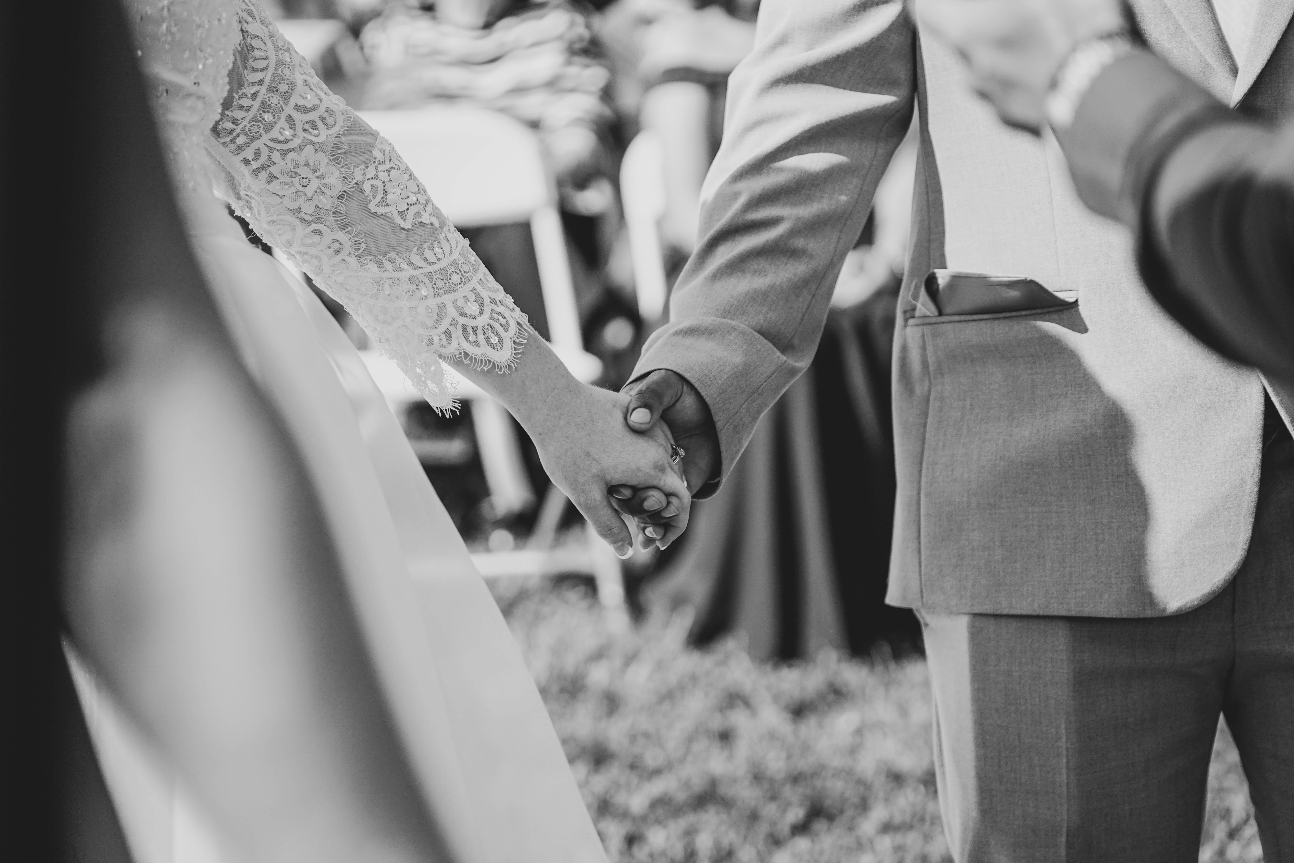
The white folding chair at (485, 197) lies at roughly 274.2 cm from the camera.
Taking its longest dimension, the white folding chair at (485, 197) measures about 72.0 cm.
